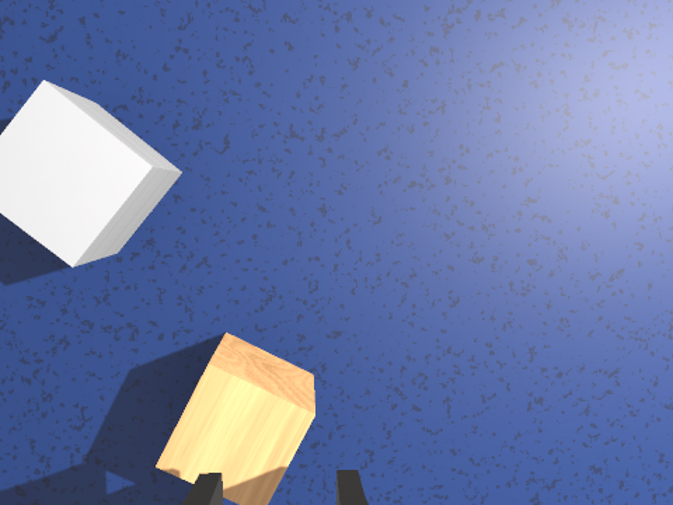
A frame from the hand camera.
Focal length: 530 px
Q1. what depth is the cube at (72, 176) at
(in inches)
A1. The scene depth at the cube at (72, 176) is 6.2in.

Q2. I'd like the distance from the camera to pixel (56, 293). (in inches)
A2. The depth of pixel (56, 293) is 7.9in.

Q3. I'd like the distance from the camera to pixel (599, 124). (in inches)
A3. Pixel (599, 124) appears at a camera distance of 8.1in.

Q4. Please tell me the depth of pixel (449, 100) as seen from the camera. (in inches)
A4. The distance between the lens and pixel (449, 100) is 7.9in.

